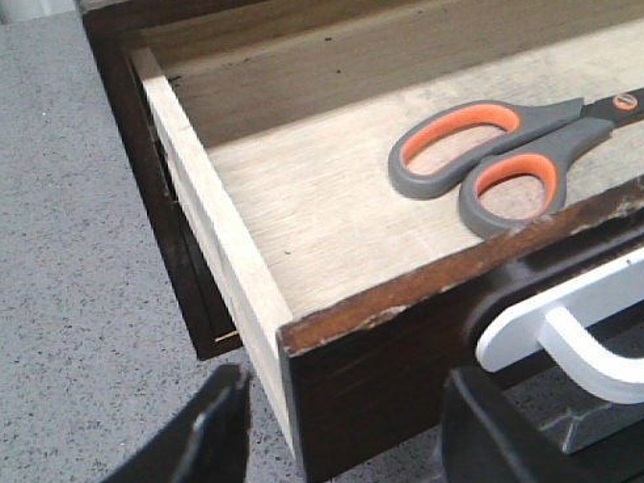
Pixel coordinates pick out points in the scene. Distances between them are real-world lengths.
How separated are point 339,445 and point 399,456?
0.154m

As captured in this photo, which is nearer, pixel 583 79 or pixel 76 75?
pixel 583 79

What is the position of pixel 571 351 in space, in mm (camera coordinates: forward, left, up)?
(174, -67, -30)

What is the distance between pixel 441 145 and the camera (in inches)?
12.57

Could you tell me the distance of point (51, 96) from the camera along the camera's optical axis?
1.916ft

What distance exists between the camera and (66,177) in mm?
500

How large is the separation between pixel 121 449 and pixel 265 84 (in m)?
0.202

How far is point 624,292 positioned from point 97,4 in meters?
0.198

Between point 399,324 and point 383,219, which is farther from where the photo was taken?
point 383,219

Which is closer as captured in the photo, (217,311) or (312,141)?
(312,141)

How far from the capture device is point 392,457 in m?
0.325

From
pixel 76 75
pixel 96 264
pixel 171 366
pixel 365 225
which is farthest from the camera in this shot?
pixel 76 75

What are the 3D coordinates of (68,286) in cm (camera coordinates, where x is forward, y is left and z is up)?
(42.1, 16.1, -2.9)

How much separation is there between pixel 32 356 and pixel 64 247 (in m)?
0.089

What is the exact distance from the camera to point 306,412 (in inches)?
6.47

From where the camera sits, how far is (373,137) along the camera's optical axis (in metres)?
0.322

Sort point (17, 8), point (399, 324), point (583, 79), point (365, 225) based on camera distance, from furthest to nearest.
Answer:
point (17, 8)
point (583, 79)
point (365, 225)
point (399, 324)

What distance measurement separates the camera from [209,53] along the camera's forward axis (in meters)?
0.346

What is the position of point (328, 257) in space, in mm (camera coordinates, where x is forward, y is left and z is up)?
(272, -3, -7)

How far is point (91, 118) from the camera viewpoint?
1.822 feet

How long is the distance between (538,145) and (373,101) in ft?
0.289

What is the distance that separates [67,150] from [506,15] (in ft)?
1.148

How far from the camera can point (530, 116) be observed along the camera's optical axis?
31.8 centimetres
